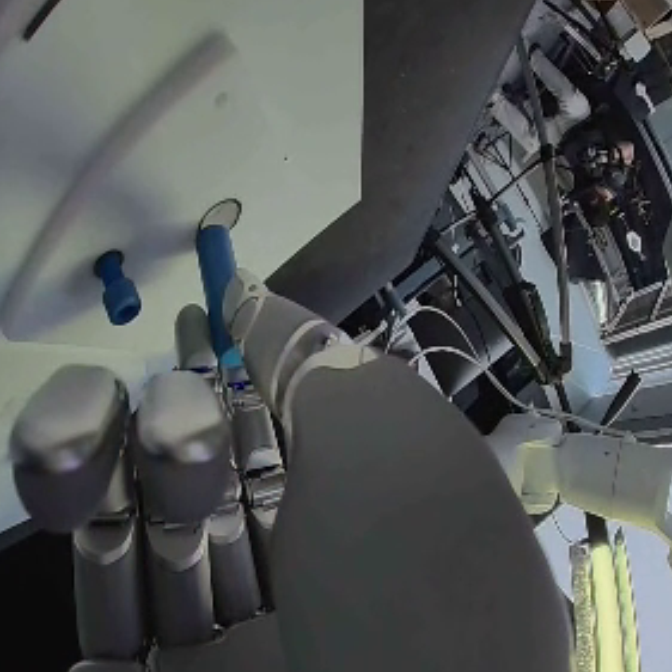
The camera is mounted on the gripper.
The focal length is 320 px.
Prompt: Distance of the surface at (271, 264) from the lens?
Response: 22.4 centimetres

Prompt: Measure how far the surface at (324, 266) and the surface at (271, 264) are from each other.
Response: 10.1 centimetres

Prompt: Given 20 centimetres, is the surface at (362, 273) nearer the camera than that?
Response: No

